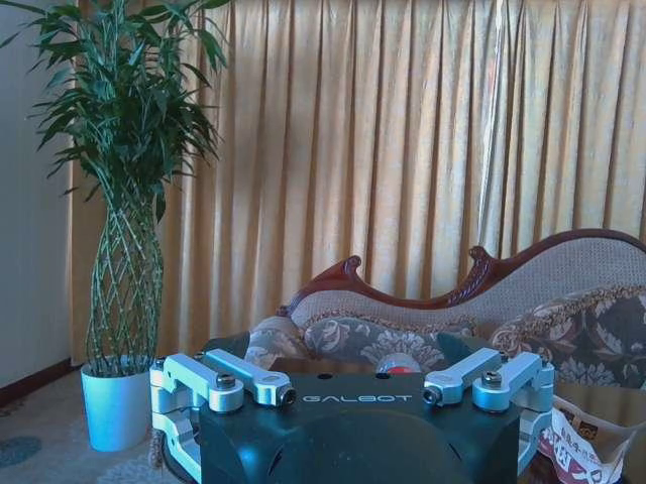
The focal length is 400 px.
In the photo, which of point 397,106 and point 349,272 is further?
point 397,106

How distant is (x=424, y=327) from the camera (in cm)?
163.7

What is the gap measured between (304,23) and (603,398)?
2.39 metres

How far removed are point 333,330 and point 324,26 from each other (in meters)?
1.79

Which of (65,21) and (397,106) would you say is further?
(397,106)

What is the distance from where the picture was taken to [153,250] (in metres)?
1.83

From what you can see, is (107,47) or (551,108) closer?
(107,47)

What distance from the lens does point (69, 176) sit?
247.5 cm

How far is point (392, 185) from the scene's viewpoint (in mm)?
2321

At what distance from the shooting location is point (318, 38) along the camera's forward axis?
233.0 centimetres

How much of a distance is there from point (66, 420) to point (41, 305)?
2.427 ft

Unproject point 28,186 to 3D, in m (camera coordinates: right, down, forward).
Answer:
(-1.640, -0.337, 2.188)

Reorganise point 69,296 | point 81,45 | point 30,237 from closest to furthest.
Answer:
point 81,45 → point 30,237 → point 69,296

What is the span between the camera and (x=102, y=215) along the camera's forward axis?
8.002 feet

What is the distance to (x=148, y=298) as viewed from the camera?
1.88m

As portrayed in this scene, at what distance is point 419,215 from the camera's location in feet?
7.61

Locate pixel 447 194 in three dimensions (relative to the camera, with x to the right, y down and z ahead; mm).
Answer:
(708, -303, 2288)

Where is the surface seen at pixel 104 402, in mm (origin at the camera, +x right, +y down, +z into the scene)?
(-945, 672, 1695)

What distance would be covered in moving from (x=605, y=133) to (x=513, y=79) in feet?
1.98

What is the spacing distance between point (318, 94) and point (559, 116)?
139.1 cm

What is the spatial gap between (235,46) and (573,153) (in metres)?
2.07

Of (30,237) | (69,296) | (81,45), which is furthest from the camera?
(69,296)

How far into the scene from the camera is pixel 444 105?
2.28 m
